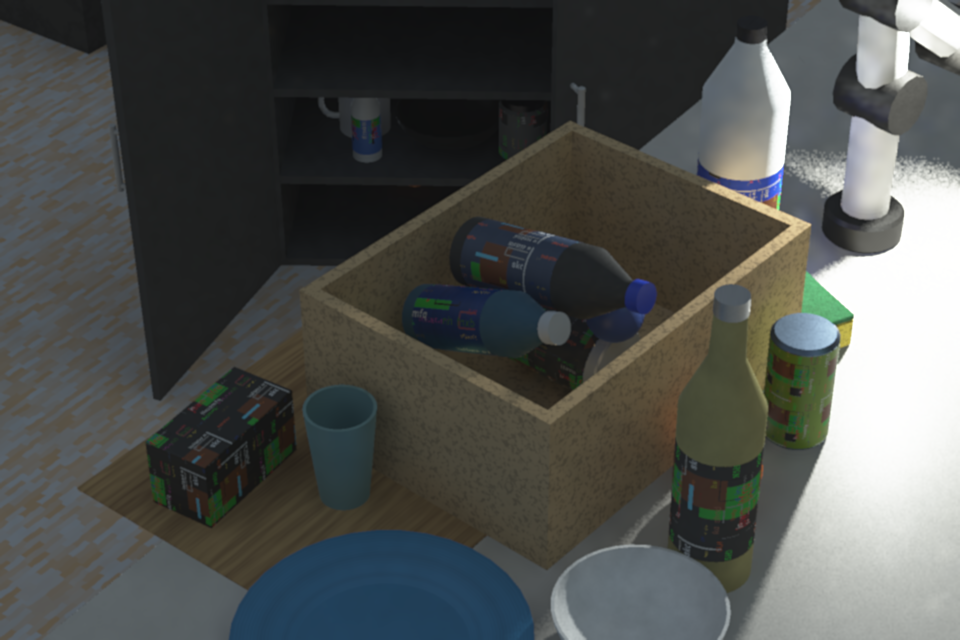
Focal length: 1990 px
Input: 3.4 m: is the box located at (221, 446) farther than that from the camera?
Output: no
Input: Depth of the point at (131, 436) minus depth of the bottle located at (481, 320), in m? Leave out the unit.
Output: 1.31
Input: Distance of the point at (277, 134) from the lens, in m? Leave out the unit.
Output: 3.37
